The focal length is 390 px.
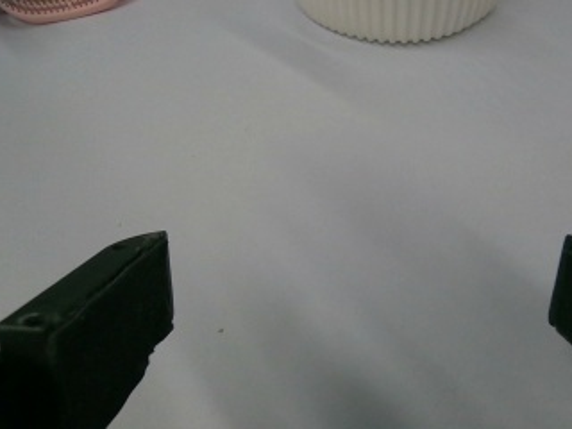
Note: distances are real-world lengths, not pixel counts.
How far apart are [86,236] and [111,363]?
0.460 ft

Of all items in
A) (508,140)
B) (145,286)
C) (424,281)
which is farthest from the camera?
(508,140)

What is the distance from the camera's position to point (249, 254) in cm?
17.0

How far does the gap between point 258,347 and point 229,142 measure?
0.12 m

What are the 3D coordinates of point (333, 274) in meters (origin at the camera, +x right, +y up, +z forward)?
(0.019, -0.024, 0.156)

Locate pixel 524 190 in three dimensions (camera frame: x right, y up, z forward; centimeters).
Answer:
(10.4, 1.1, 16.0)

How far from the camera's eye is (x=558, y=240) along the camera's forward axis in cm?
14.4

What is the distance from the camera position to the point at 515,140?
17.7 cm

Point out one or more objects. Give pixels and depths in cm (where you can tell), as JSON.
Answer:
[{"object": "brush", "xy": [50, 8]}, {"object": "basket", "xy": [397, 18], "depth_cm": 22.3}]

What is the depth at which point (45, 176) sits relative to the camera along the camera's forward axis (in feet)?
0.75

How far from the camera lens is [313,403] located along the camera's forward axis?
0.13 m

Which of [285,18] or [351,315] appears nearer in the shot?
[351,315]

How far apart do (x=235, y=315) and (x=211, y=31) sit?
0.22 m

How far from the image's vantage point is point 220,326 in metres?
0.15

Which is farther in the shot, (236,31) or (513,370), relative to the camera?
(236,31)

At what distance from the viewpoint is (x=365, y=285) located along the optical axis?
151 mm

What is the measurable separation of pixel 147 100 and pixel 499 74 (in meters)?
0.21

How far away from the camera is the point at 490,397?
0.391 feet
